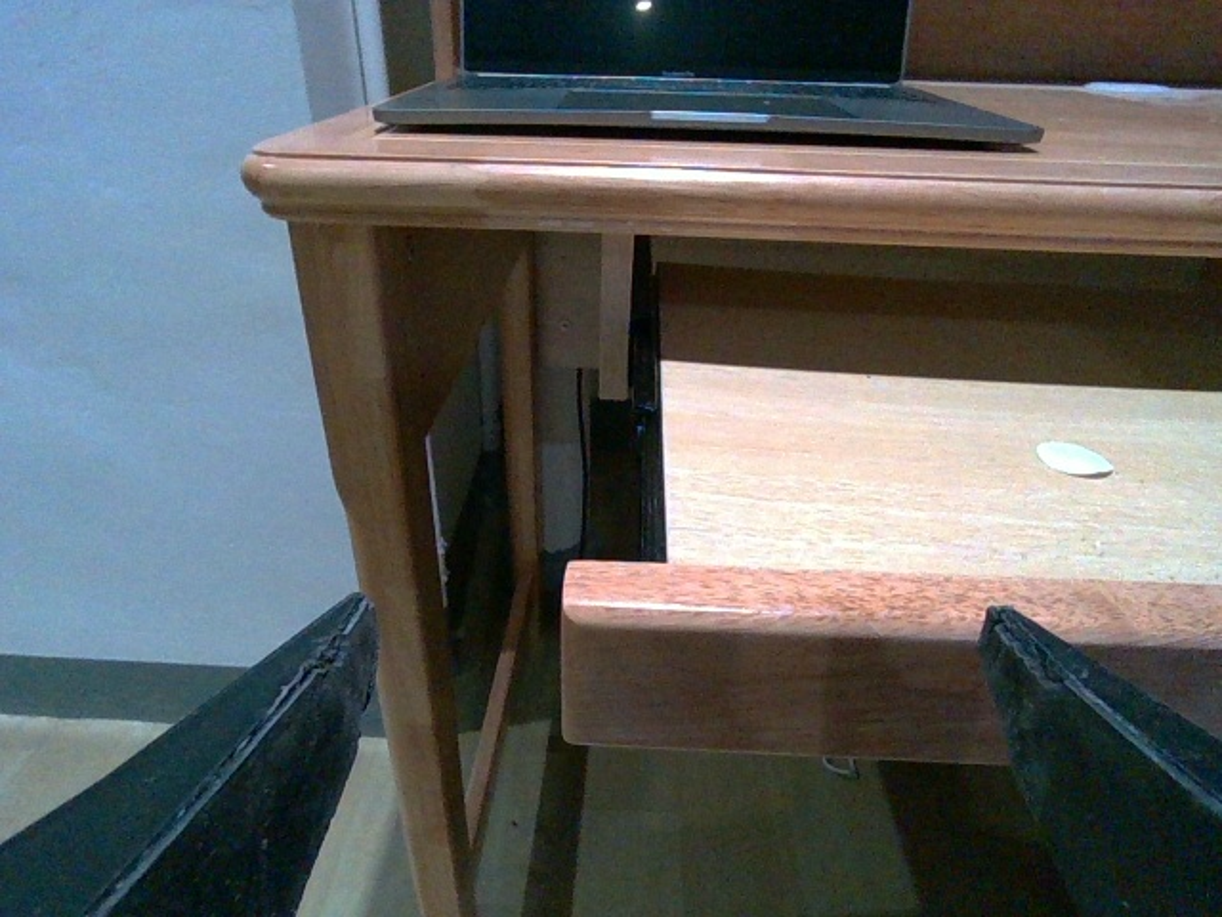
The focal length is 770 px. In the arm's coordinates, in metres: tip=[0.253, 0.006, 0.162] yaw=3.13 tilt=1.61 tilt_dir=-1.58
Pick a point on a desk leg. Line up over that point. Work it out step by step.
Desk leg: pixel (396, 300)
Going straight down, the gripper lands: below the image
Offset right in the image ≈ -0.108 m
Offset up in the image ≈ 0.269 m
Image right, in the arm's axes = (cos(yaw), sin(yaw)) = (cos(3.13), sin(3.13)) = (-1.000, 0.012)
Image up, in the arm's axes = (-sin(yaw), cos(yaw)) = (-0.012, -1.000)
Move = offset right · image right + offset up · image up = -0.108 · (-1.000, 0.012) + 0.269 · (-0.012, -1.000) = (0.105, -0.270) m
Target = tip + move = (0.253, 0.006) + (0.105, -0.270) = (0.358, -0.264) m
Distance to move = √(0.105² + (-0.270)²) = 0.290 m
Lined up already (within 0.02 m)? 0.290 ≥ 0.02, so no
